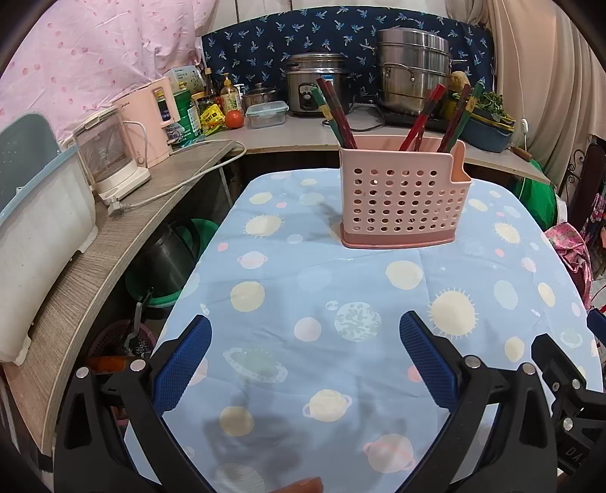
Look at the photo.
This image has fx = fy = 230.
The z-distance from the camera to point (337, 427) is 0.16 m.
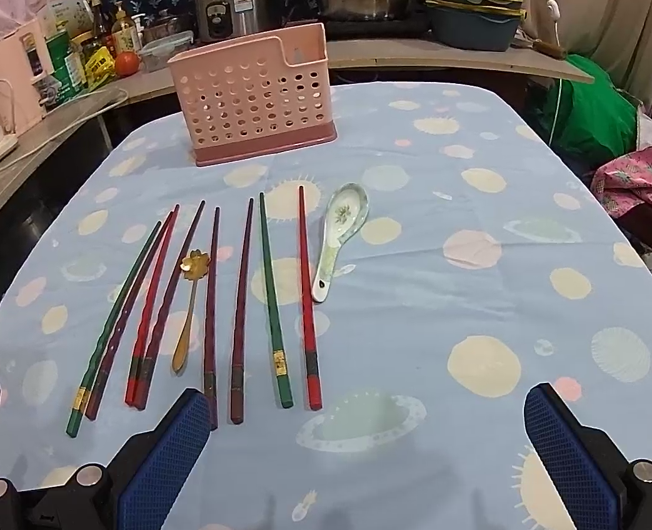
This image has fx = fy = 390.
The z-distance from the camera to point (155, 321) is 0.29 m.
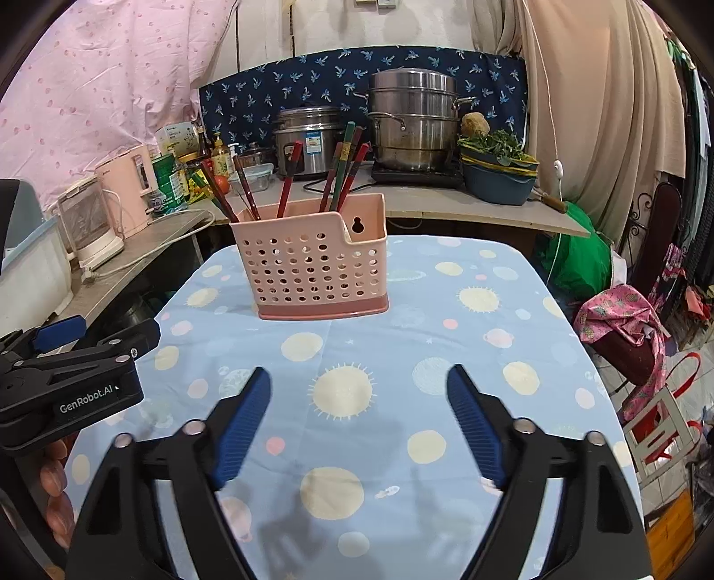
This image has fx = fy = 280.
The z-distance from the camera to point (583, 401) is 0.22 m.
